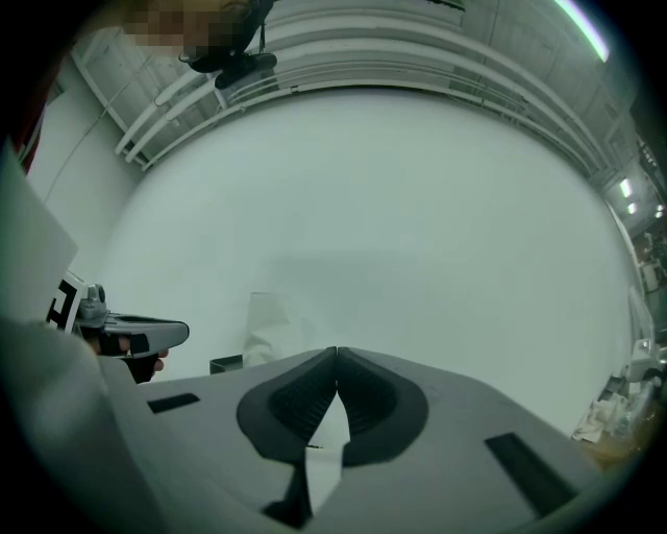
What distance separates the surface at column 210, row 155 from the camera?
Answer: 68.1 cm.
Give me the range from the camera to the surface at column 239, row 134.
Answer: 73.9 cm.
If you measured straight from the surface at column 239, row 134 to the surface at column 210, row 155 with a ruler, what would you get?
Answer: 23.7 cm.
